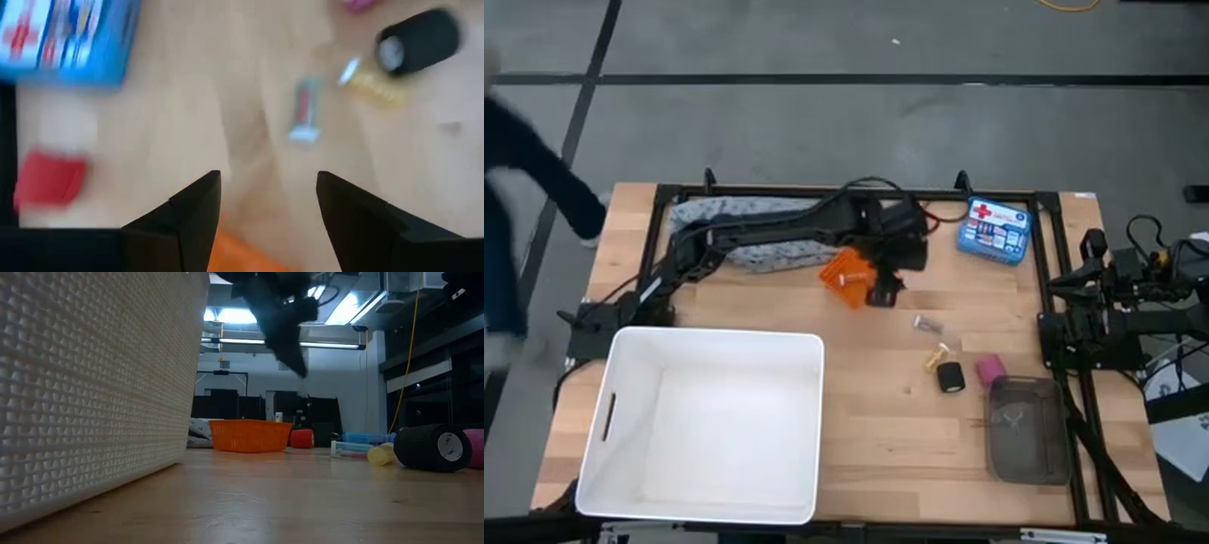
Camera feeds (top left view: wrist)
What distance is the spot at <332, 176> from the camera at, in inches? Round it. Answer in a sentence.
Its depth is about 4 inches.
If you stretched a string from the red roll at <49, 179> straight to the spot at <445, 23>, how long would it be, in inches? Round it. Tell me briefly.
Just about 16 inches.
please estimate depth for the red roll at <49, 179>
Give it in inches. Round it. Tell me briefly.
10 inches, roughly.
For this image, determine the depth of the spot at <445, 23>. Give it in inches. Round it. Answer in a sentence.
It's about 9 inches away.
How far into the scene is the spot at <46, 117>, counting from the camera, in inches? Round it. Tell me briefly.
Roughly 12 inches from the viewpoint.
Could you estimate how far the spot at <440, 181> is from the camera, in inches? Round it. Answer in a sentence.
It's roughly 9 inches from the lens.
Is the spot at <424, 36> nearer to the point the photo was taken from than the spot at <317, 56>?
Yes
Along the viewing direction, how far away is the spot at <161, 83>, in inches? Round it. Answer in a sentence.
I'd say 11 inches.
